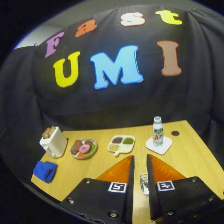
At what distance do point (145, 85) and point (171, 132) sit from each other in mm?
397

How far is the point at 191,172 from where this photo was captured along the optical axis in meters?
0.250

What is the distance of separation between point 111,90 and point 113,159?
507mm

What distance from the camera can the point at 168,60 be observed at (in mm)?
516

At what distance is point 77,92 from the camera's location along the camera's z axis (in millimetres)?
785

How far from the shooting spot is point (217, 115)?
1.427 ft

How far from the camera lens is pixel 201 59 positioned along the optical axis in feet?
1.345

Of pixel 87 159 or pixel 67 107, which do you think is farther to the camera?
pixel 67 107

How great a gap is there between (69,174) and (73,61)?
0.874 meters

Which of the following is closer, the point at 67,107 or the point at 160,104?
the point at 160,104

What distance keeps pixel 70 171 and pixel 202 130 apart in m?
1.043

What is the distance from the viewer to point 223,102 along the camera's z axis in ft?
1.187

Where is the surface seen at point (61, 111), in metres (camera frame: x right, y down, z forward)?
(-0.503, -0.007, 0.908)

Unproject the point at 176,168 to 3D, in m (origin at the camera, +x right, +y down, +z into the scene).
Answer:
(0.257, 0.282, 0.308)

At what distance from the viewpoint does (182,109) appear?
60.8 centimetres

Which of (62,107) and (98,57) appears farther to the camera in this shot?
(62,107)

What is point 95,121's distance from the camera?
83.9 cm
